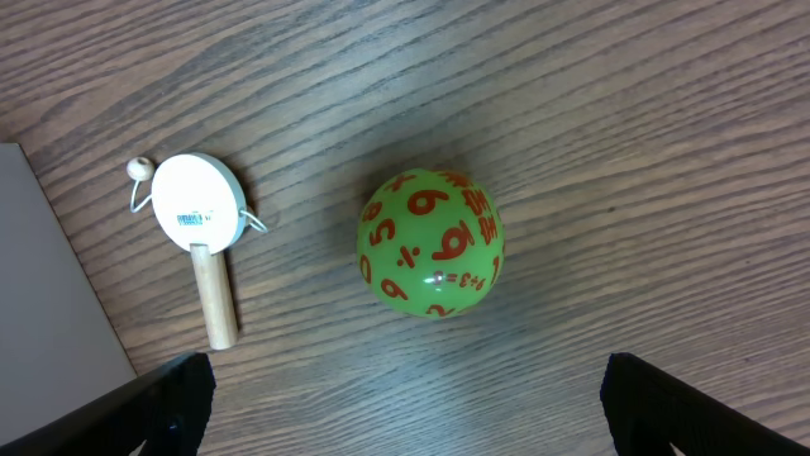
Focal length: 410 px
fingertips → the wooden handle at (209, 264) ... 14.8 cm.
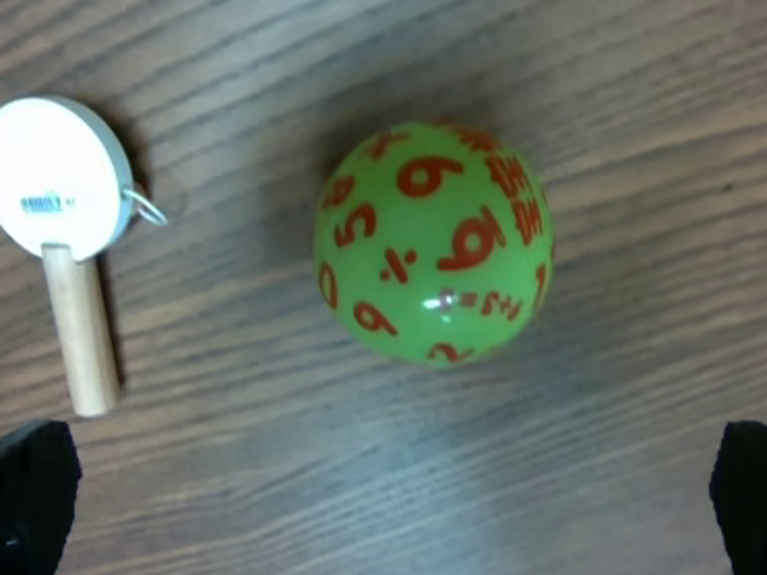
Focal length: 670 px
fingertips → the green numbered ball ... 6.9 cm.
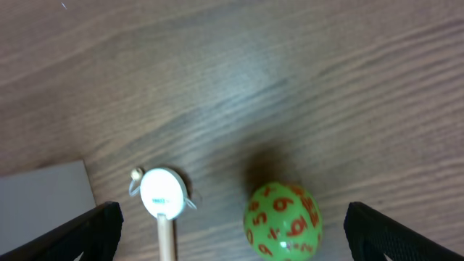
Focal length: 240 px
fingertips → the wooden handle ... 16.0 cm.
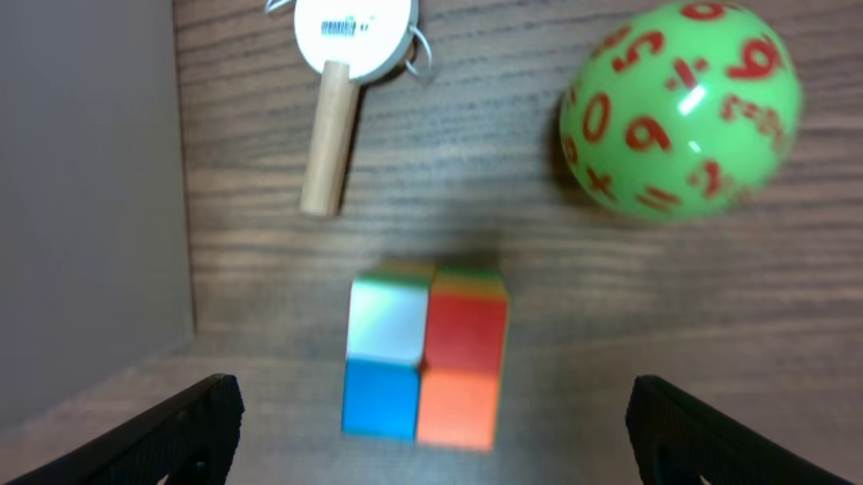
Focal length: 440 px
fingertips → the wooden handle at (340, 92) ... 12.0 cm.
